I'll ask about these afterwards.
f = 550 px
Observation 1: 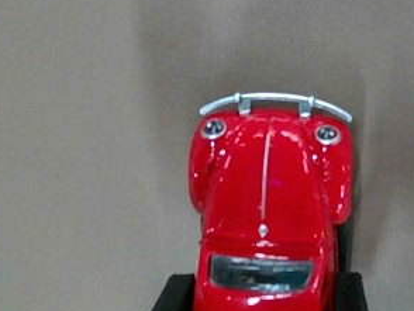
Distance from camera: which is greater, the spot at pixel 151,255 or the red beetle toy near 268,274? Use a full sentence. Between the spot at pixel 151,255 and the red beetle toy near 268,274, the one lying at greater depth is the spot at pixel 151,255.
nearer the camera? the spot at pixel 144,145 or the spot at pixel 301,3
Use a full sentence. Between the spot at pixel 144,145 and the spot at pixel 301,3, the one more in the foreground is the spot at pixel 301,3.
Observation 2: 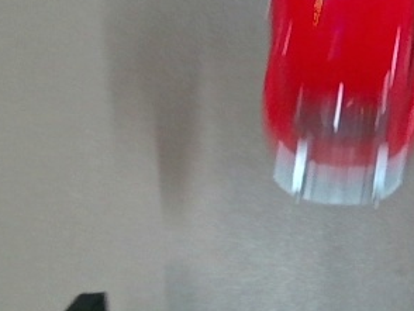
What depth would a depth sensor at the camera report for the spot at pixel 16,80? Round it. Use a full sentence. Relative to the camera, the spot at pixel 16,80 sits at a depth of 19 centimeters.
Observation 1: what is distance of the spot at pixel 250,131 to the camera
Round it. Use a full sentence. From where the picture was taken, the spot at pixel 250,131 is about 14 centimeters away.
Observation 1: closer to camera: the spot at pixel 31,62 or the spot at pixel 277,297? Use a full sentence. Of the spot at pixel 31,62 and the spot at pixel 277,297, the shallower in depth is the spot at pixel 277,297.
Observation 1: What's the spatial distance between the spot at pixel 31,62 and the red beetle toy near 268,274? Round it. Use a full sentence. A string stretched from the spot at pixel 31,62 to the red beetle toy near 268,274 would measure 10 centimeters.
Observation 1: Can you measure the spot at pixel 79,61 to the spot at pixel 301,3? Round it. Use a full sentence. In the real scene, the spot at pixel 79,61 and the spot at pixel 301,3 are separated by 7 centimeters, point to point.
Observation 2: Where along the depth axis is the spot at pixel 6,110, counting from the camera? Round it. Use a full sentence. In camera coordinates, the spot at pixel 6,110 has a depth of 19 centimeters.
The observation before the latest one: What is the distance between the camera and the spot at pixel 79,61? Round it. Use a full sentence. Measured from the camera, the spot at pixel 79,61 is 17 centimeters away.
